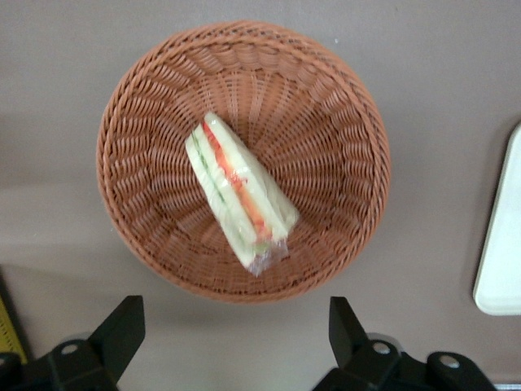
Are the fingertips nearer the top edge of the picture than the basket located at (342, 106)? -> No.
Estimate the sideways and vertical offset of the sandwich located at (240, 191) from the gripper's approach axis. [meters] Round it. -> Left 0.01 meters, up 0.04 meters.
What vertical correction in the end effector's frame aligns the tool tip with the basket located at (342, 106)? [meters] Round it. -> Up 0.12 meters.
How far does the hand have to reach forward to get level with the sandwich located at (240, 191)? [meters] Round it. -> Roughly 0.12 meters.
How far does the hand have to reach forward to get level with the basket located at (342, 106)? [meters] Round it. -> Roughly 0.16 meters.
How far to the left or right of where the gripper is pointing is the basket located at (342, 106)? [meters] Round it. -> Right 0.09 meters.
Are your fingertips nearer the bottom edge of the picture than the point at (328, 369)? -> No.
